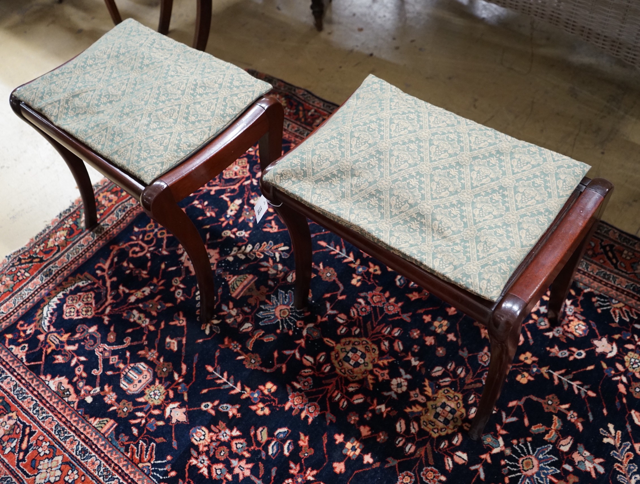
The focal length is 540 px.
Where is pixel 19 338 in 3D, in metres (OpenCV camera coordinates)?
(-0.90, 0.29, 1.63)

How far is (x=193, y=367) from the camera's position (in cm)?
154

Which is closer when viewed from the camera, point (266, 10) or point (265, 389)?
point (265, 389)

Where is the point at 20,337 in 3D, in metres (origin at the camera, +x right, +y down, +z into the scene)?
(-0.90, 0.29, 1.63)

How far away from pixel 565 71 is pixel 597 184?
1.21m

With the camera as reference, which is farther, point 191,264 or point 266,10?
point 266,10

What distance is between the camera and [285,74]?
7.55 feet

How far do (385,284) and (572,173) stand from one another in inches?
26.1

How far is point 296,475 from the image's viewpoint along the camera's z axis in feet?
4.40

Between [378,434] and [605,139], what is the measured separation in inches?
53.0

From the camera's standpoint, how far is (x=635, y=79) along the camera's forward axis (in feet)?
6.87

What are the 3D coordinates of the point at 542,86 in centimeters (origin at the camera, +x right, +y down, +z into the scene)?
(87, -61, 214)

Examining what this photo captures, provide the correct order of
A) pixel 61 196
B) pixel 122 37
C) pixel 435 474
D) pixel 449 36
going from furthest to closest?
pixel 449 36 > pixel 61 196 > pixel 122 37 > pixel 435 474

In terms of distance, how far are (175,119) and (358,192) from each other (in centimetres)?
53

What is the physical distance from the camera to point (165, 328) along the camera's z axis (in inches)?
63.7

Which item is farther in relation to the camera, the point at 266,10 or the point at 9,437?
the point at 266,10

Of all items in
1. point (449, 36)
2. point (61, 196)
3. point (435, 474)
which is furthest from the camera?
point (449, 36)

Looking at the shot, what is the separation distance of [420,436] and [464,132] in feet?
2.49

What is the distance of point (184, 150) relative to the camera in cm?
131

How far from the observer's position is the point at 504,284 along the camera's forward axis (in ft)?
3.36

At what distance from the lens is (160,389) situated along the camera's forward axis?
1.50 metres

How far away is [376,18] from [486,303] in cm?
188

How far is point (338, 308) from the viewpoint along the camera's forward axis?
162 centimetres
